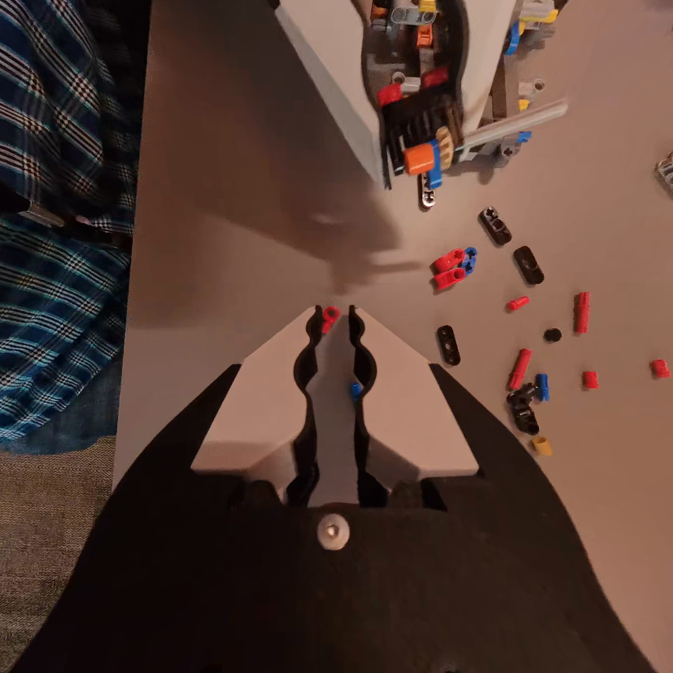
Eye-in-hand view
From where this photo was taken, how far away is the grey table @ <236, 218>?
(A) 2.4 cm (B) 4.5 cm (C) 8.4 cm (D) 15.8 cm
D
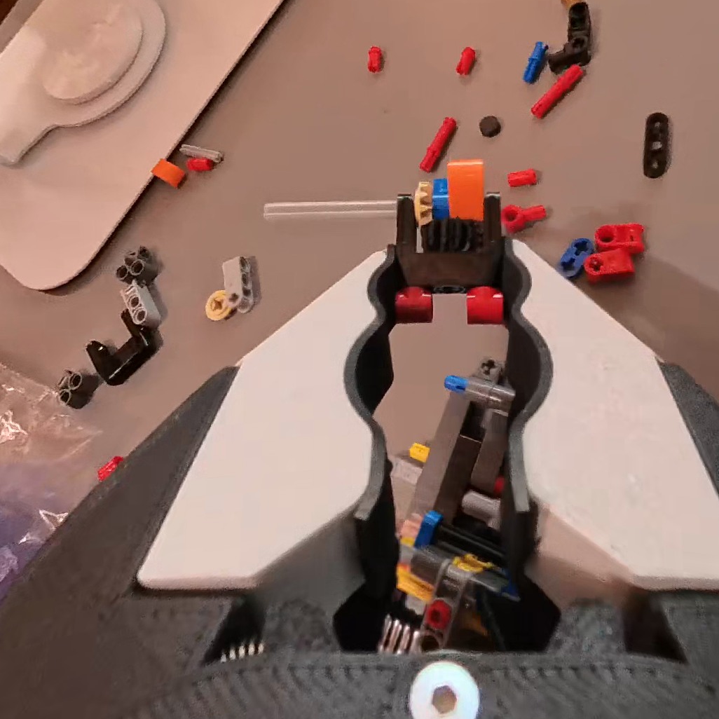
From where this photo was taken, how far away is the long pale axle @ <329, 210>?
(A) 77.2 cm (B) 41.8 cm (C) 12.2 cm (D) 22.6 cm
D
